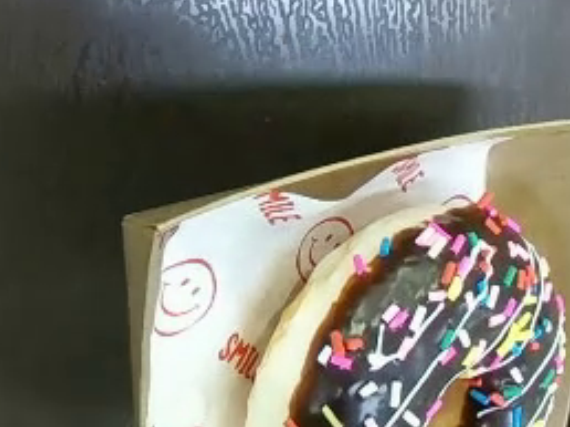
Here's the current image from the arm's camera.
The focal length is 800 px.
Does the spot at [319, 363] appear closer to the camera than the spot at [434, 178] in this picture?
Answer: yes
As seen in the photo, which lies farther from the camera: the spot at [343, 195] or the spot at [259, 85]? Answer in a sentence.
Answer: Measured from the camera, the farther of the spot at [343, 195] and the spot at [259, 85] is the spot at [259, 85].
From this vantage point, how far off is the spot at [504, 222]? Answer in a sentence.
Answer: The depth of the spot at [504, 222] is 0.180 m.
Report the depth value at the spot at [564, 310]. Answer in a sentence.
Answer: Along the camera's viewing axis, the spot at [564, 310] is 0.211 m out.
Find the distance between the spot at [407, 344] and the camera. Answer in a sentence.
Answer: The camera sees the spot at [407, 344] at a depth of 0.162 m.
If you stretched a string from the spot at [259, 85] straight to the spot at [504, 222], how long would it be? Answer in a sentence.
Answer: Measured point to point, the spot at [259, 85] and the spot at [504, 222] are 0.081 m apart.
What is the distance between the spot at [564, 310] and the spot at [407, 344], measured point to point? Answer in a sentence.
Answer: The spot at [407, 344] lies at a distance from the spot at [564, 310] of about 0.071 m.
